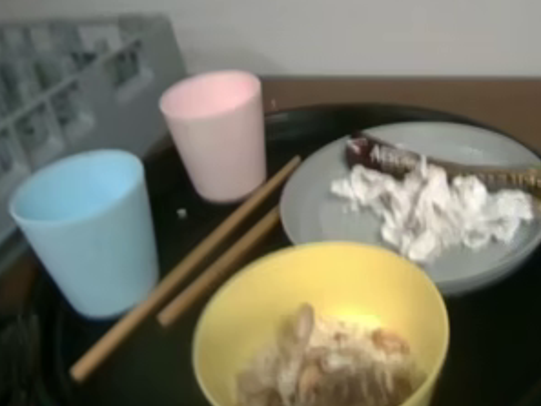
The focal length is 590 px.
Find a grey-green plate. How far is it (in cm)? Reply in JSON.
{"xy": [465, 270], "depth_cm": 36.0}
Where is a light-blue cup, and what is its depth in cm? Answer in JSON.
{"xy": [97, 255], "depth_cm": 33.6}
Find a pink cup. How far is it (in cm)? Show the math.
Position in the image: (226, 162)
Edge pixels: (208, 74), (220, 201)
Size in pixels = sqrt((220 - 208)^2 + (201 - 74)^2) = 128 px
Real size ≈ 10.1 cm
Distance from the camera = focal length * real size / size in pixels = 590 * 10.1 / 128 = 46.6 cm
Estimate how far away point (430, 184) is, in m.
0.39
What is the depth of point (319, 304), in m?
0.33
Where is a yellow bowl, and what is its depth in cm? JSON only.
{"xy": [361, 284], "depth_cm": 32.8}
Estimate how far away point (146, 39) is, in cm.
57.7
